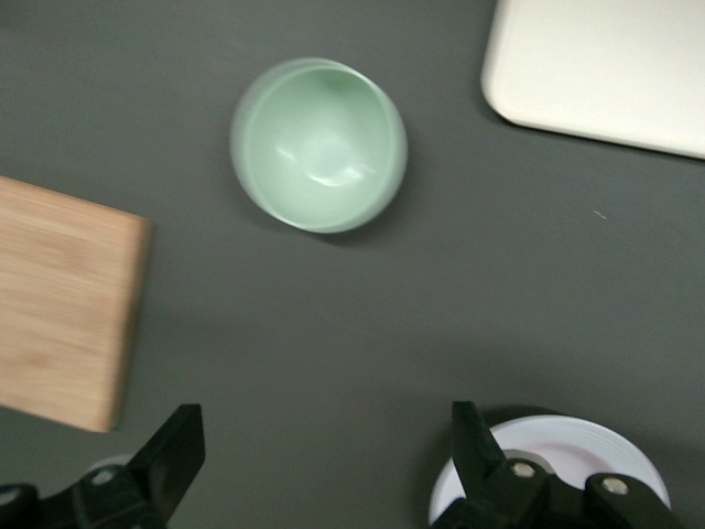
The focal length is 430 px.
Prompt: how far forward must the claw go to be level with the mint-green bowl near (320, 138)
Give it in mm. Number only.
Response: 249

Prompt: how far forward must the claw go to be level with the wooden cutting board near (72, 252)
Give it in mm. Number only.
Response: 268

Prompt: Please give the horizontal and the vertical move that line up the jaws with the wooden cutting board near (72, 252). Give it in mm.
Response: left by 276, then up by 55

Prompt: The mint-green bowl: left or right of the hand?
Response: left

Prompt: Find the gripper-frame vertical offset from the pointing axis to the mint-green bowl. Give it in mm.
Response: up by 163

